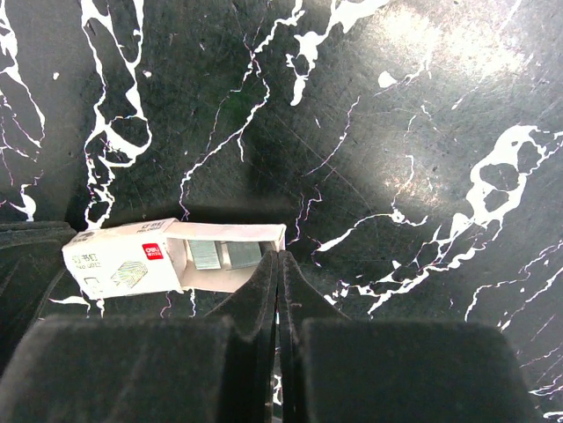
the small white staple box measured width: 1.3 in
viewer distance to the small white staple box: 6.0 in
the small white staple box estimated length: 3.5 in
